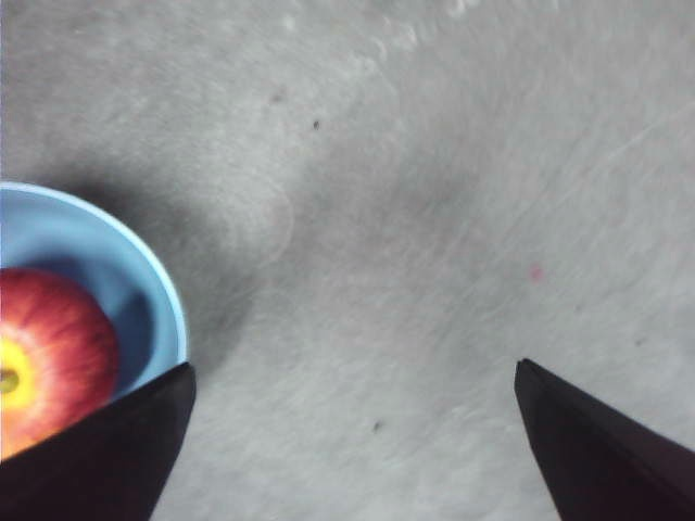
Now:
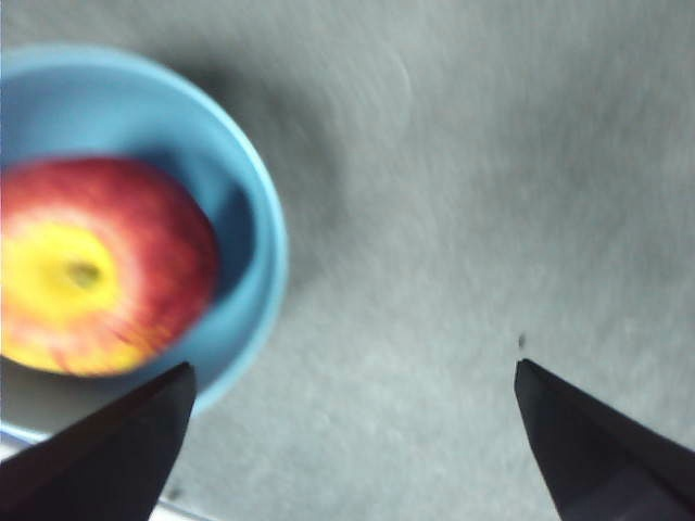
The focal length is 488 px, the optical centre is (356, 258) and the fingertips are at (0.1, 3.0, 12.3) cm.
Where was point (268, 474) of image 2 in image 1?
out of view
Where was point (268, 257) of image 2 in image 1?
[168, 351]
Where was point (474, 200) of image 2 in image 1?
[341, 308]
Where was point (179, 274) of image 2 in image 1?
[89, 375]
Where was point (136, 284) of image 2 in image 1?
[49, 386]
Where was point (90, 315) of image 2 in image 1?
[6, 417]
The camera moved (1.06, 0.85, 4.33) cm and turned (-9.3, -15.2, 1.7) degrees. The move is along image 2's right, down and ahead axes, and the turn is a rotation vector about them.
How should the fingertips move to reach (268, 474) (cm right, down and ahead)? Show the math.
In image 1: out of view, so can't triangulate
Depth by eye ≈ 21.4 cm
Right of the camera = (x - centre x) × depth / focal length = (268 - 356) × 21.4 / 488 = -3.9 cm
Down from the camera = (y - centre y) × depth / focal length = (474 - 258) × 21.4 / 488 = 9.5 cm
Offset = (right, down, depth) - fingertips = (-3.9, 9.5, 21.4) - (0.1, 3.0, 12.3) = (-4.0, 6.5, 9.1) cm
Between the fingers? no
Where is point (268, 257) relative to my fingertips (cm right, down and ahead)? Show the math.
In image 1: (168, 351)
Lens distortion: small
Corrected for the turn = (168, 351) rotated by (9.3, 15.2, -1.7) degrees = (309, 270)
Disparity in x = 309 - 268 = 41 px
Pixels from centre = 309 - 356 = -47 px
Depth = (focal length × move right - pixels from centre × move ahead) / disparity = (488 × 1.06 - (-47) × 4.33) / 41 = (517.28 - (-203.51)) / 41 = 720.79 / 41 = 17.6 cm
Right of the camera = (x - centre x) × depth / focal length = (268 - 356) × 17.6 / 488 = -3.2 cm
Down from the camera = (y - centre y) × depth / focal length = (257 - 258) × 17.6 / 488 = 0.0 cm
Offset = (right, down, depth) - fingertips = (-3.2, 0.0, 17.6) - (0.1, 3.0, 12.3) = (-3.3, -3.0, 5.3) cm
Between the fingers? no
